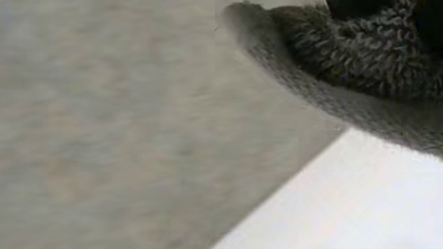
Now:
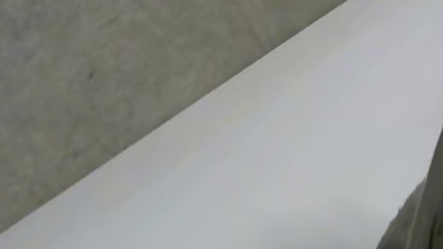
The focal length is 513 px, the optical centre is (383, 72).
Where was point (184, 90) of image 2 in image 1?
[286, 159]
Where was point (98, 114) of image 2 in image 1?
[195, 196]
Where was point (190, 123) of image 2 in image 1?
[299, 201]
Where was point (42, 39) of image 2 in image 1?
[130, 118]
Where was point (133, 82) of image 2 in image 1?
[230, 156]
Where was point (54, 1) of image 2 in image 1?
[140, 74]
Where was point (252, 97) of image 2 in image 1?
[369, 166]
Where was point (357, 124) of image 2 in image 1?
out of view
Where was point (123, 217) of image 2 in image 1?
out of view
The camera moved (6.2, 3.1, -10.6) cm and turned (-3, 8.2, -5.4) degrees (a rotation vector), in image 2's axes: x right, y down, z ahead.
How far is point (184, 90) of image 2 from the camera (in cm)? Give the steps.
In image 1: (286, 159)
Lens distortion: small
Without the rotation = (286, 159) rotated by (3, -8.2, 5.4) degrees = (201, 121)
Parallax in y = 121 - 90 = 31 px
Pixels from centre = 121 - 72 = 49 px
Depth = (focal length * move down - pixels from centre * move ahead) / parallax = (513 * 3.1 - 49 * (-10.6)) / 31 = (1590.3 - (-519.4)) / 31 = 2109.7 / 31 = 68.1 cm
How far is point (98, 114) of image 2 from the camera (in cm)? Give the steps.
In image 1: (195, 196)
Lens distortion: small
Without the rotation = (195, 196) rotated by (3, -8.2, 5.4) degrees = (99, 153)
Parallax in y = 153 - 114 = 39 px
Pixels from centre = 153 - 72 = 81 px
Depth = (focal length * move down - pixels from centre * move ahead) / parallax = (513 * 3.1 - 81 * (-10.6)) / 39 = (1590.3 - (-858.6)) / 39 = 2448.9 / 39 = 62.8 cm
